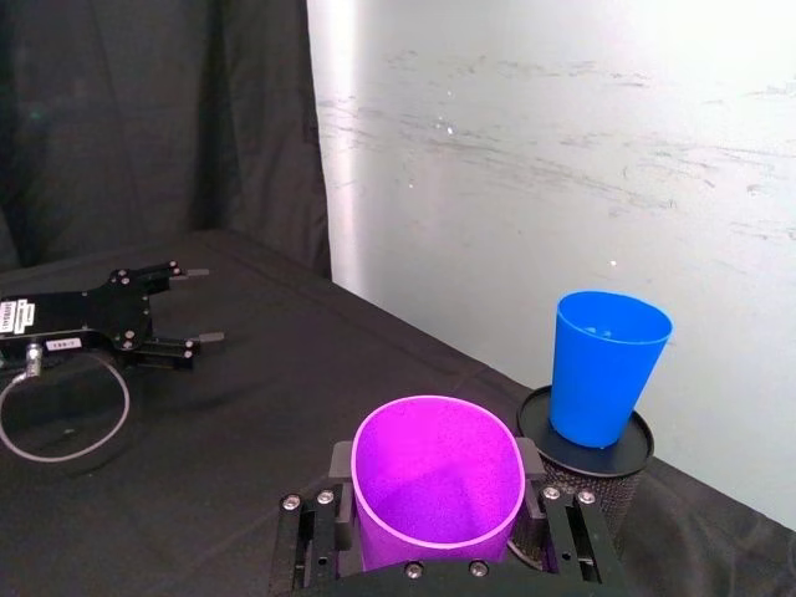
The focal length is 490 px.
The estimated width of the blue cup at pixel x=623, y=345 is 5.2 cm.
The actual length of the blue cup at pixel x=623, y=345 is close to 9.5 cm.
The segment joining the blue cup at pixel x=623, y=345 and the purple cup at pixel x=438, y=473 has a length of 13.8 cm.
